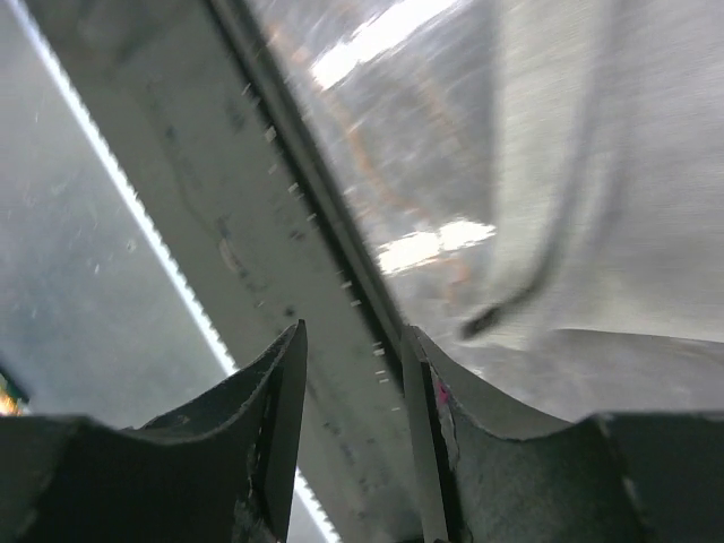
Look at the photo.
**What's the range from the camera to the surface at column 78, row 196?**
311 millimeters.

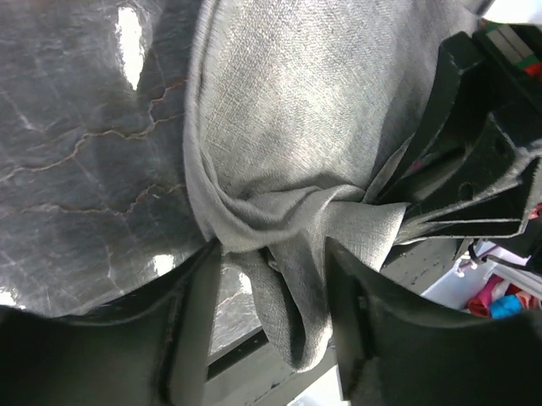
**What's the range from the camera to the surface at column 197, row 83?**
111 millimeters.

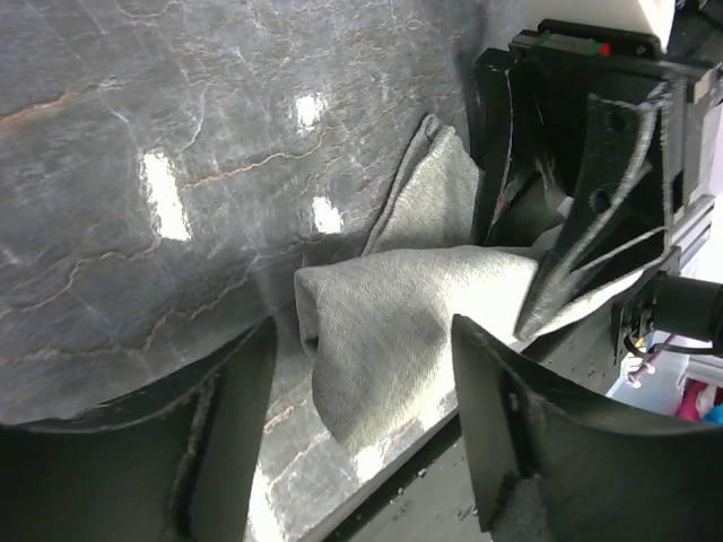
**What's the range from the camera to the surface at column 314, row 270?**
148 millimeters.

